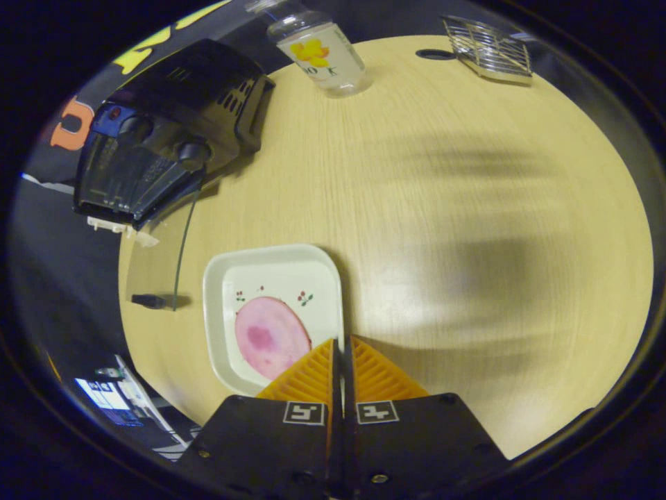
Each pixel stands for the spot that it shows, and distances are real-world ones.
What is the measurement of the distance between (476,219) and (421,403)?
117 mm

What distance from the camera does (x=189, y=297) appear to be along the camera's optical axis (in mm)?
230

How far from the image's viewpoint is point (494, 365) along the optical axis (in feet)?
0.303

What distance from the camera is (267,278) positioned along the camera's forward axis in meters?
0.170

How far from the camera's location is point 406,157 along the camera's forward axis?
0.144m

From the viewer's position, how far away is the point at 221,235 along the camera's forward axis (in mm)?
216

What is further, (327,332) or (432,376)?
(327,332)

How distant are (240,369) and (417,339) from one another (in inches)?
6.27

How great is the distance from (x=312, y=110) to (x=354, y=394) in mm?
274

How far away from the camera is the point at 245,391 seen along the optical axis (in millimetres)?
145

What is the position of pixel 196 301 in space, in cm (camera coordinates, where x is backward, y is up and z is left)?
(-22.2, -6.7, 16.1)

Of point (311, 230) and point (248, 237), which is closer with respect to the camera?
point (311, 230)

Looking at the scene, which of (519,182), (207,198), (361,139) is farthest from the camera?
(207,198)

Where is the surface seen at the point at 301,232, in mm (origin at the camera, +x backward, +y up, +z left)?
(-170, 15, 24)

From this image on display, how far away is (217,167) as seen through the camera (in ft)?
0.663

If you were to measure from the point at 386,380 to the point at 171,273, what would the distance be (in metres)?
0.317

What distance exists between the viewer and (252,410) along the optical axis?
5.8cm

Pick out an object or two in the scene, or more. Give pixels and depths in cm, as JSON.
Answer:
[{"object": "oven", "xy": [164, 152], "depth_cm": 14.9}, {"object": "white plate", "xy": [226, 278], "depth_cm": 19.0}, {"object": "pink round slice", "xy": [268, 336], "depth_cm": 15.7}, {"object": "tabletop", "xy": [482, 208], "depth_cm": 11.6}]
